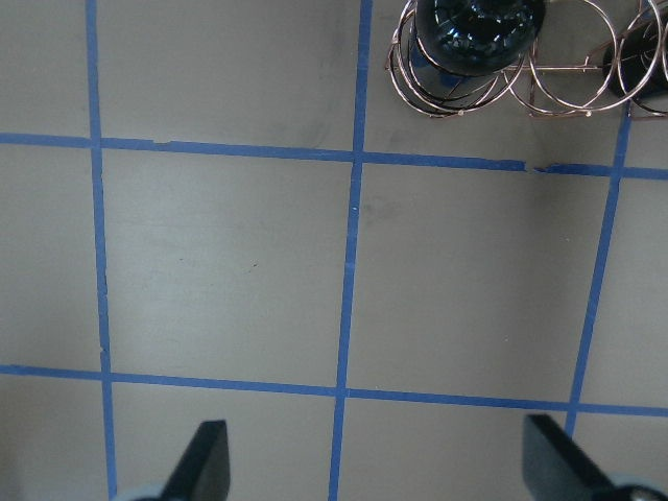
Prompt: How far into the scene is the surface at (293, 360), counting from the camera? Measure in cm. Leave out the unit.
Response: 49.0

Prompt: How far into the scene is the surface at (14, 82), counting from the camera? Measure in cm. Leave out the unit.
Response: 43.9

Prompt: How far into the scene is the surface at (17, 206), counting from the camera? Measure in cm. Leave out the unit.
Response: 46.4

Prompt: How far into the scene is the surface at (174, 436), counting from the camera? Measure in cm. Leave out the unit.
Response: 51.5

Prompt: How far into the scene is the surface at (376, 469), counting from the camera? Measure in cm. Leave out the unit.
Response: 51.5

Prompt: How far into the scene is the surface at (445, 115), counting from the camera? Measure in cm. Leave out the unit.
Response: 41.1

